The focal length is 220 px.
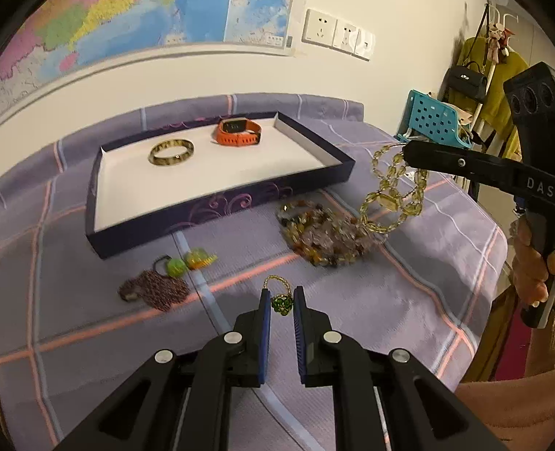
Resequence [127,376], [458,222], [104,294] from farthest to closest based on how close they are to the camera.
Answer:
[458,222] → [104,294] → [127,376]

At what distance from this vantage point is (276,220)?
213 millimetres

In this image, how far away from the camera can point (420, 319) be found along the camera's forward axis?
15.1cm

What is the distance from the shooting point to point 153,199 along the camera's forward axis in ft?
0.68

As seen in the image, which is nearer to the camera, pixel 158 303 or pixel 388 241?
pixel 158 303

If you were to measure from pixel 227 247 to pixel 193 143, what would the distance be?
0.20m

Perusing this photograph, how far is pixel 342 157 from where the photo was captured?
0.922ft

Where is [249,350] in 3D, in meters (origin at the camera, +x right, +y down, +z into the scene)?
(-0.010, 0.046, 0.073)

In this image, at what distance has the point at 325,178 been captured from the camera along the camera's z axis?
255 mm

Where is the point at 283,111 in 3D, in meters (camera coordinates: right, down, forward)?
(0.014, -0.255, 0.454)

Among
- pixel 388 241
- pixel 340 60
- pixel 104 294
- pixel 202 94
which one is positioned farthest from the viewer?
pixel 340 60

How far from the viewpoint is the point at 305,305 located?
0.10 m

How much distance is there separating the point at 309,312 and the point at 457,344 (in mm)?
171

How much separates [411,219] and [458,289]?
0.11m

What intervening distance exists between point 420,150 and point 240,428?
202 millimetres

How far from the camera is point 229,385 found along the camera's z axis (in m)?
0.06

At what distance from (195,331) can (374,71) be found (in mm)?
767

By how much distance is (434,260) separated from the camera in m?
0.20

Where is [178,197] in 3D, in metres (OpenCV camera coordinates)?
(-0.102, -0.029, 0.214)

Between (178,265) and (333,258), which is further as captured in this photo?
(333,258)

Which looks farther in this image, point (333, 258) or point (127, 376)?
point (333, 258)

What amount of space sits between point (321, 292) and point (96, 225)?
0.735 feet

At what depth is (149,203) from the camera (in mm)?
203
